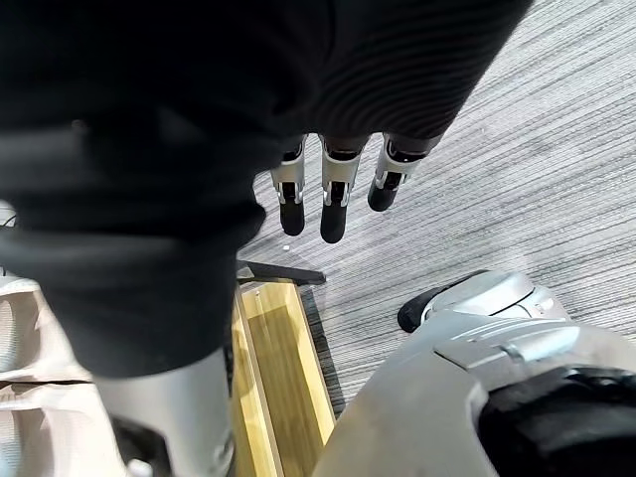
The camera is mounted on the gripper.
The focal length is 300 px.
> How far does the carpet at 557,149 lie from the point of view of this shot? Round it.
The carpet at 557,149 is at a depth of 0.46 m.
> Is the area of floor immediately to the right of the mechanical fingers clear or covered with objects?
The floor immediately to the right of the fingers is clear.
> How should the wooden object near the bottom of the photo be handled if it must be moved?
It should be gripped firmly and moved slowly, so that its edges do not strike anything nearby.
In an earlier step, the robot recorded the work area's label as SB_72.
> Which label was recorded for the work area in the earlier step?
The label SB_72.
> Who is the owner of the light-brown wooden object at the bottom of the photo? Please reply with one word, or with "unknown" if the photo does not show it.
Unknown
